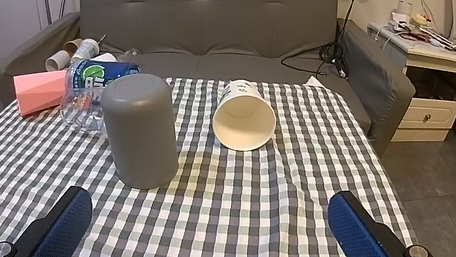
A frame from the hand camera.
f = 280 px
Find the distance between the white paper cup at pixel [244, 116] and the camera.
The camera sees the white paper cup at pixel [244, 116] at a depth of 0.324m.
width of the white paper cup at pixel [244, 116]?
A gripper closing on the white paper cup at pixel [244, 116] needs an opening of about 0.072m.
